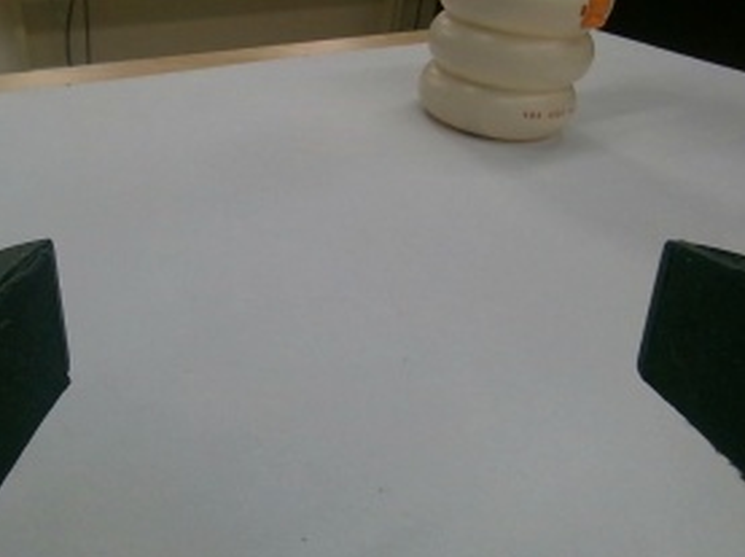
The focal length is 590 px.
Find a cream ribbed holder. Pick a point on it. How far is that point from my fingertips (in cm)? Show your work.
Where the fingertips would meet: at (342, 261), depth: about 11.2 cm
Cream ribbed holder: at (509, 39), depth: about 34.1 cm
Forward = object depth - fingertip depth = 34.1 - 11.2 = 22.9 cm
Right of the fingertips: about 11.8 cm
Down from the fingertips: about -12.6 cm
Distance = sqrt(forward^2 + right^2 + down^2) = sqrt(22.9^2 + 11.8^2 + (-12.6)^2) = 28.7 cm
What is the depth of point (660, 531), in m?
0.158
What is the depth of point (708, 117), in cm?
45.2
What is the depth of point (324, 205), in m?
0.291
